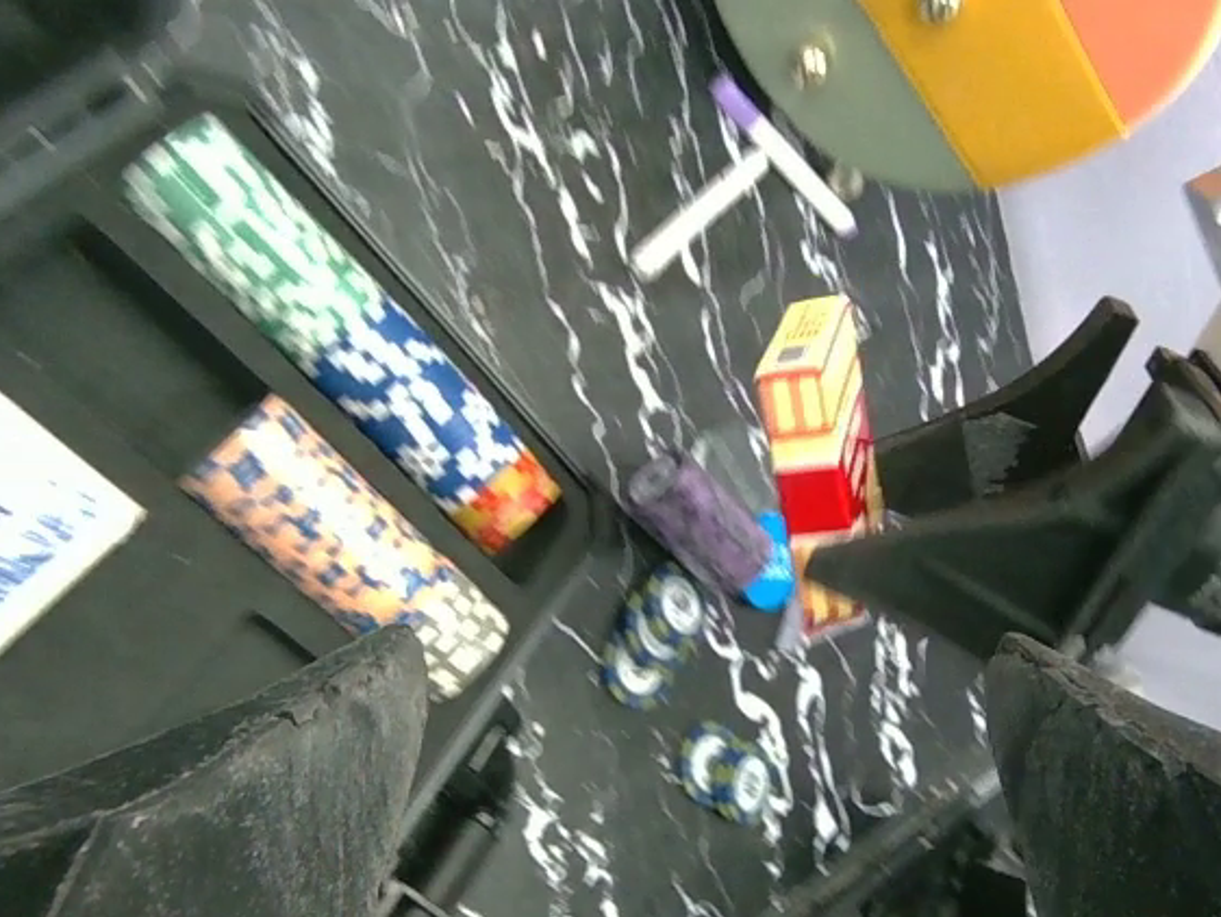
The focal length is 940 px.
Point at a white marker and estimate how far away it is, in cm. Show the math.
Location: (724, 88)
Edges: (715, 81), (852, 233)
Apparent size = √((852 - 715)² + (233 - 81)²) = 205 px
Actual size ≈ 12.1 cm
Depth = focal length · actual size / apparent size = 940 · 12.1 / 205 = 55.5 cm
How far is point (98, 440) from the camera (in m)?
0.26
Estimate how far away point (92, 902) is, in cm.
6.8
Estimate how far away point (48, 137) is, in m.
0.26
